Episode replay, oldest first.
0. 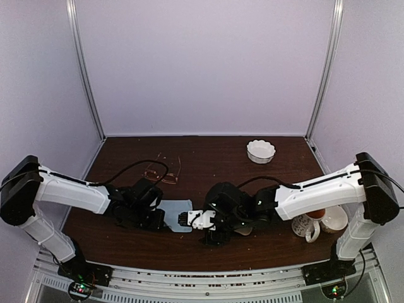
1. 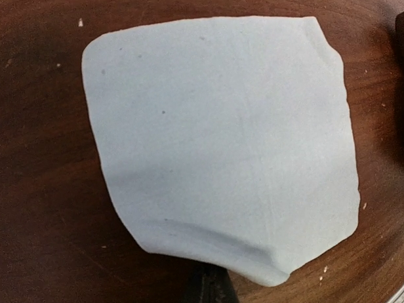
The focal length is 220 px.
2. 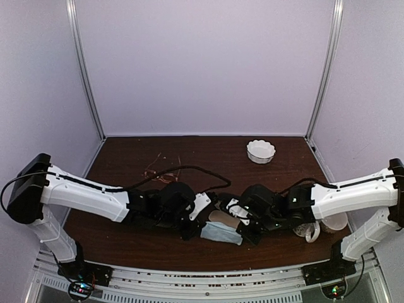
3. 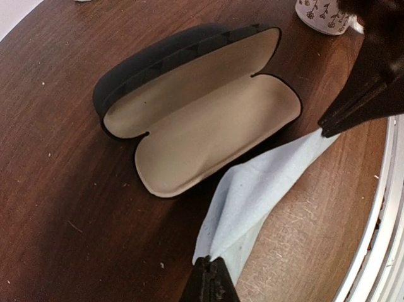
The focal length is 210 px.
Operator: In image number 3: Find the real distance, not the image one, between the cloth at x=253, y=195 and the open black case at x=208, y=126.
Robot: 97 mm.
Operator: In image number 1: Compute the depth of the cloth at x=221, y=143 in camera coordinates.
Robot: 94 mm.
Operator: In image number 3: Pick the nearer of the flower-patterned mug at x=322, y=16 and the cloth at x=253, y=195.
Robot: The cloth.
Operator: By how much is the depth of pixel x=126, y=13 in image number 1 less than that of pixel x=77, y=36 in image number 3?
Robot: 158 mm.
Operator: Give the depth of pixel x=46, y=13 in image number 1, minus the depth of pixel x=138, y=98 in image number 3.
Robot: -77 mm.
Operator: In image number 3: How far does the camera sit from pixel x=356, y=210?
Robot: 168 mm.
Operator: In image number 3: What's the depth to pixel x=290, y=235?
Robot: 163 mm.
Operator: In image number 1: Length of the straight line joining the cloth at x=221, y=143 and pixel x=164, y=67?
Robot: 40 mm.
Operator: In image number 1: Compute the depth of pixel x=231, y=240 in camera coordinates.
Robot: 96 mm.
